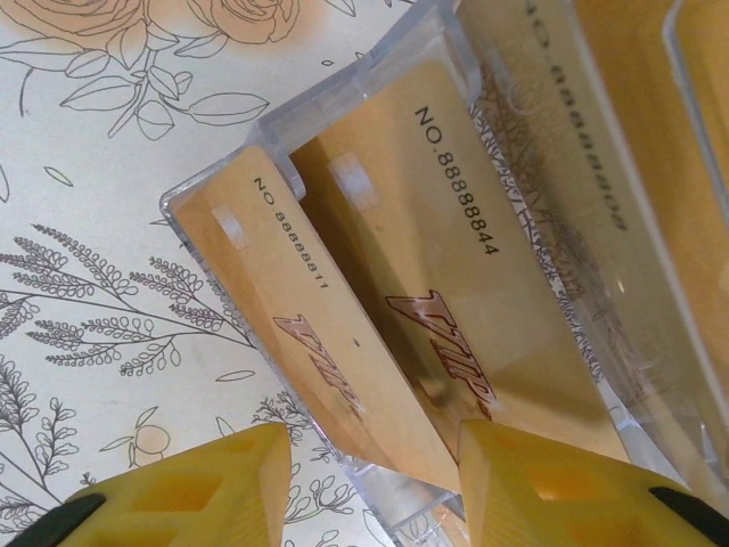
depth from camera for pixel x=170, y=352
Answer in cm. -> roughly 12.5 cm
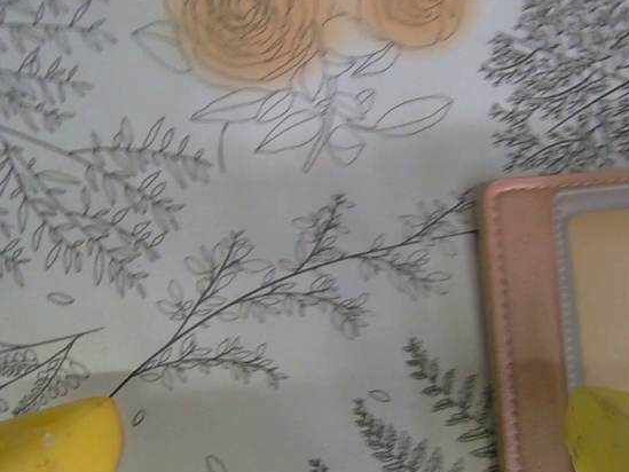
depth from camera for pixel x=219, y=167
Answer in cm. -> roughly 11.0 cm
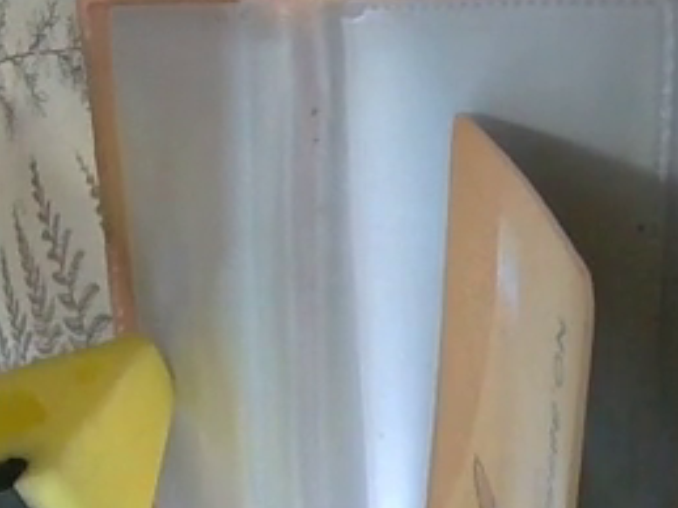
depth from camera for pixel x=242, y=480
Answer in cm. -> roughly 17.8 cm
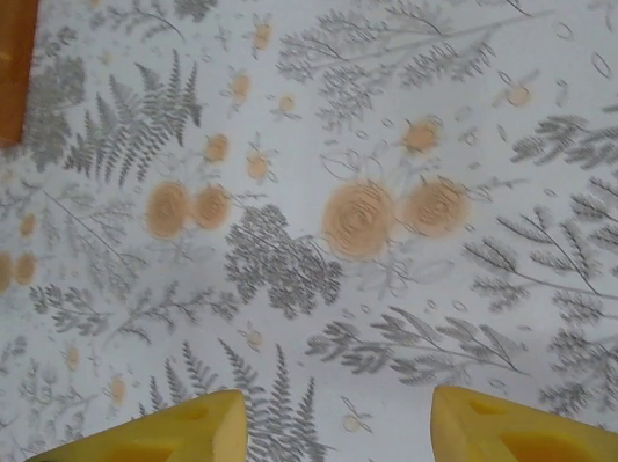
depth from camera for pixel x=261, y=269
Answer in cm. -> roughly 26.9 cm
